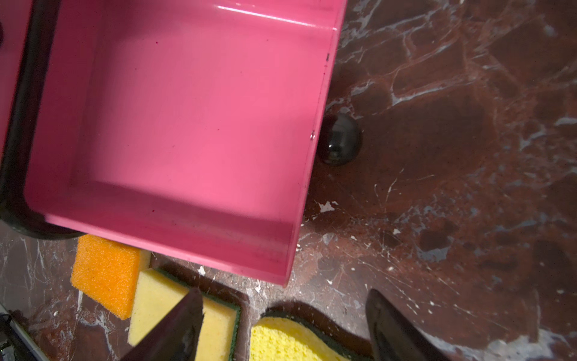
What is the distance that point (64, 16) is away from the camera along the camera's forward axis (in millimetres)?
127

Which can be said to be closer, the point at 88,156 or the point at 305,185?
the point at 305,185

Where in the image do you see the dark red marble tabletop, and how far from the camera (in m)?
(453, 172), 0.136 m

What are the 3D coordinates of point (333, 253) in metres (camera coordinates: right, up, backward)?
(0.041, -0.053, -0.161)

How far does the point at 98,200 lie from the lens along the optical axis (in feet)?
0.485

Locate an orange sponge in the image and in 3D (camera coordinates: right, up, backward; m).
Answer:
(106, 275), at (-0.204, -0.100, -0.235)

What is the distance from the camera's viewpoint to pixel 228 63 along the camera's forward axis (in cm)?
14.7

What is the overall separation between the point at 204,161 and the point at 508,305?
211 mm

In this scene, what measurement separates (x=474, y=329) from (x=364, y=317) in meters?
0.064

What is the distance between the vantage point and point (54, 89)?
0.427ft

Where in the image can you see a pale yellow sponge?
(168,306)

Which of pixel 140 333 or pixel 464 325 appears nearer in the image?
pixel 464 325

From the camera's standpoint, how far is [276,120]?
5.74 inches

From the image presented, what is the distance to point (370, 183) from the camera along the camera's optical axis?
6.08 inches

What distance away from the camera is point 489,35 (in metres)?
0.134

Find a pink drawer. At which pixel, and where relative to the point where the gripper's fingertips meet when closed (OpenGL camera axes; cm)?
[174,124], offset (-8.0, 9.0, -5.4)

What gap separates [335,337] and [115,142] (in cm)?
21.7

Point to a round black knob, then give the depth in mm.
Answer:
(339, 139), 116 mm

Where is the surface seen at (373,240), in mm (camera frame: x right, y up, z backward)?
(69, -41, -151)

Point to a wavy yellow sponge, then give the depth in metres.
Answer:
(290, 343), 0.145 metres

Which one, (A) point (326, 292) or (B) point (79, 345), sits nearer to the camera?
(A) point (326, 292)

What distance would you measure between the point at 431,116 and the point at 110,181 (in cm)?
23.8

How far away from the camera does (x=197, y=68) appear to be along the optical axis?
14.8cm
